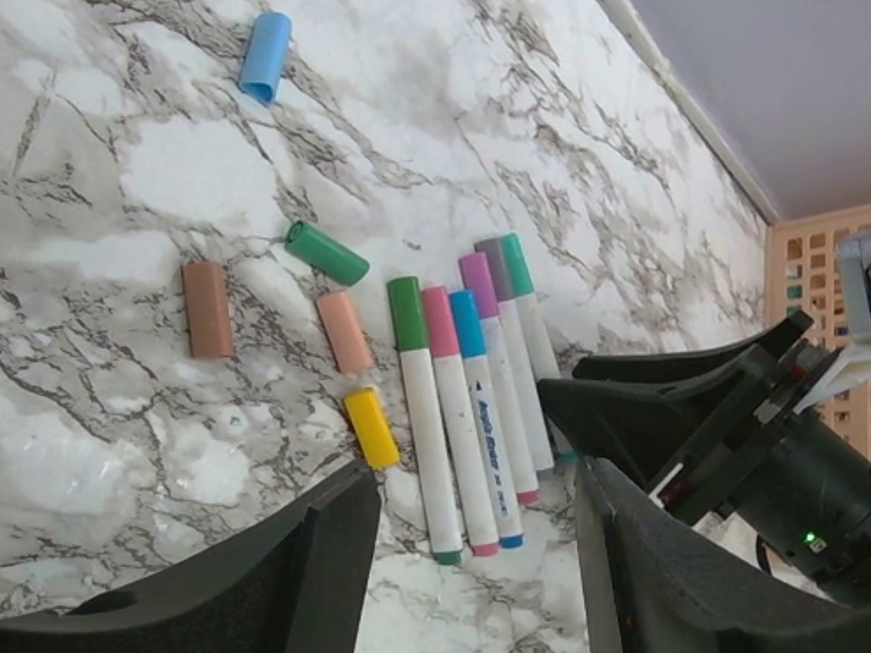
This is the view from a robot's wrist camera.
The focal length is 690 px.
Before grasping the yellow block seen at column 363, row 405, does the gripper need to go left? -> yes
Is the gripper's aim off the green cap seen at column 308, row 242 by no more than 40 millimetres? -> no
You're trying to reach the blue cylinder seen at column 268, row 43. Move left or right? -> left
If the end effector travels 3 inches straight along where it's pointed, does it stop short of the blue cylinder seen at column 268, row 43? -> yes
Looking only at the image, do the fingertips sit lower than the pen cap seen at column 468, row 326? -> yes
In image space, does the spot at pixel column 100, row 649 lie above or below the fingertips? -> below
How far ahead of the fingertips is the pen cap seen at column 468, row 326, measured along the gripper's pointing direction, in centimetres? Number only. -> 13.8
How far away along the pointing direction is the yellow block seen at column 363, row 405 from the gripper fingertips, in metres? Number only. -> 0.082
